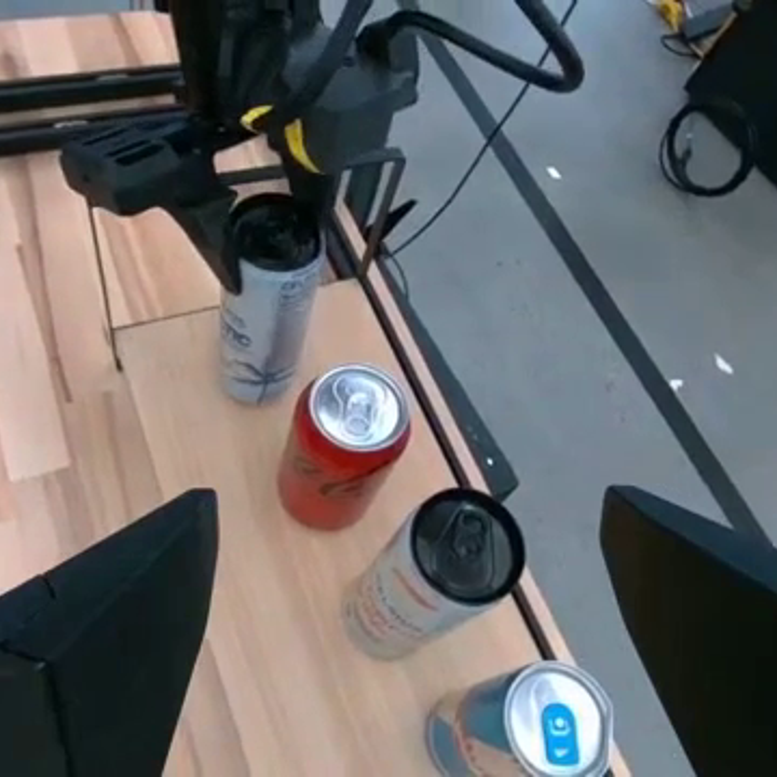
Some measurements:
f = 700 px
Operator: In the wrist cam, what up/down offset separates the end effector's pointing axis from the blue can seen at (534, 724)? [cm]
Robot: 19.1 cm down
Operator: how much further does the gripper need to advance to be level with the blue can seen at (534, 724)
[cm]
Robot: About 14.1 cm
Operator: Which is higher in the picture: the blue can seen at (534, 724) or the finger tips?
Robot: The finger tips
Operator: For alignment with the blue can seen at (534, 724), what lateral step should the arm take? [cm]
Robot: 7.0 cm right
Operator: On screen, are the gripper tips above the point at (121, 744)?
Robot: Yes
